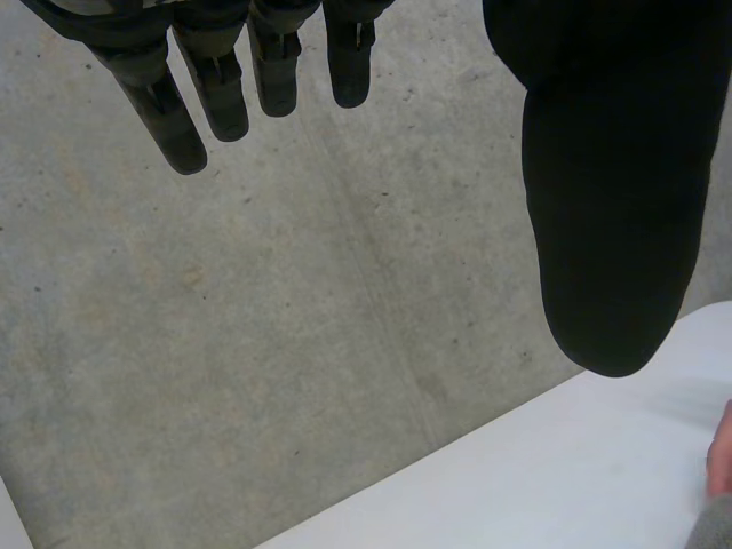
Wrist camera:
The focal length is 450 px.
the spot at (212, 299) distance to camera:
26.2 inches
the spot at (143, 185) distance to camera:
25.5 inches
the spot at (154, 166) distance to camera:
25.7 inches
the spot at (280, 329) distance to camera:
27.1 inches
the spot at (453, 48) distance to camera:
30.6 inches
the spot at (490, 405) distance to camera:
30.4 inches
